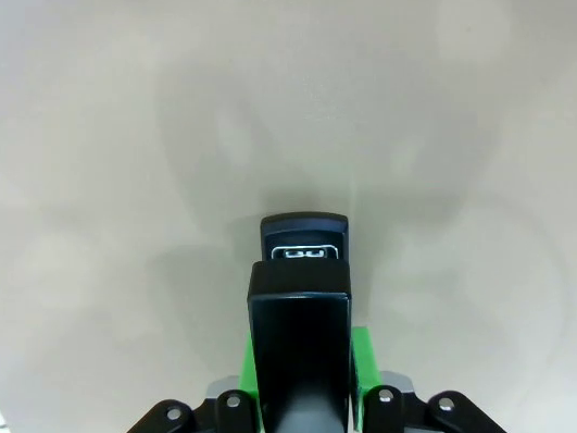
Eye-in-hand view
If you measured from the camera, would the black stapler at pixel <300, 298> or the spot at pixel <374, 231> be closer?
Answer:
black stapler at pixel <300, 298>
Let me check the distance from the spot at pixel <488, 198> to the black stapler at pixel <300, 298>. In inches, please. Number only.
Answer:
4.0
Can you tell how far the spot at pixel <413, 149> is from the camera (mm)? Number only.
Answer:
153
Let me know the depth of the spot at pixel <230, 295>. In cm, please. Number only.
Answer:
17.4
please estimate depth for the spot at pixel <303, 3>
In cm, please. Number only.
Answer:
14.3
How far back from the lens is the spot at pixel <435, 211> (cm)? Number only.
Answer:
15.8
